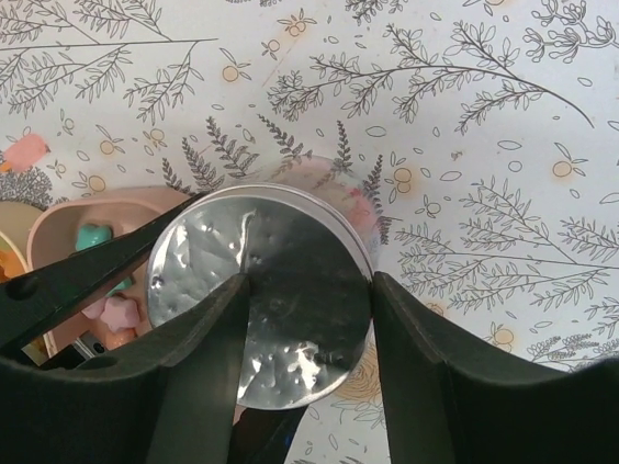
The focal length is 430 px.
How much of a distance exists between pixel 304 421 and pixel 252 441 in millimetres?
121

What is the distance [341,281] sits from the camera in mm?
143

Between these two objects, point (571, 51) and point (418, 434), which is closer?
point (418, 434)

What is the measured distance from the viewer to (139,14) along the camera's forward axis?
0.747 feet

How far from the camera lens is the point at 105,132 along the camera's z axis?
251mm

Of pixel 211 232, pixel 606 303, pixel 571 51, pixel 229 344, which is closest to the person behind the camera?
pixel 229 344

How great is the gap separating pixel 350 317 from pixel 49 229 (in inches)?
7.08

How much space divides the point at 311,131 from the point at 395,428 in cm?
16.2

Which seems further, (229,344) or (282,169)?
(282,169)

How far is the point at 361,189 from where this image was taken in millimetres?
231

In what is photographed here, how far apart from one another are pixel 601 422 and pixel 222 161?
227mm

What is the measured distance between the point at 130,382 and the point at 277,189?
0.096 m

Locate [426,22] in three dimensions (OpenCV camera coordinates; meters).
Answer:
(0.056, -0.101, 0.204)

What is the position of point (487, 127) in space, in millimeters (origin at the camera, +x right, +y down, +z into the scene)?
(89, -52, 213)

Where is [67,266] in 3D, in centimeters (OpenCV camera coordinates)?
(-8.6, 1.2, 15.4)

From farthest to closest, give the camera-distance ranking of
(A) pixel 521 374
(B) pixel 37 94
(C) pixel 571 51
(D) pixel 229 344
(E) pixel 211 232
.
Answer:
1. (B) pixel 37 94
2. (C) pixel 571 51
3. (E) pixel 211 232
4. (D) pixel 229 344
5. (A) pixel 521 374

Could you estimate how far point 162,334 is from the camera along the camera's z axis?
0.300 ft

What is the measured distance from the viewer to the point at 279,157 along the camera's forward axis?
0.236 m

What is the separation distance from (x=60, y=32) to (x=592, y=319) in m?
0.333

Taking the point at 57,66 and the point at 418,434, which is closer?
the point at 418,434

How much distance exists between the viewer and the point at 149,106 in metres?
0.242

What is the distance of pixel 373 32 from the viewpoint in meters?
0.210

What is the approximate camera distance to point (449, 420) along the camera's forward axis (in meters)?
0.063
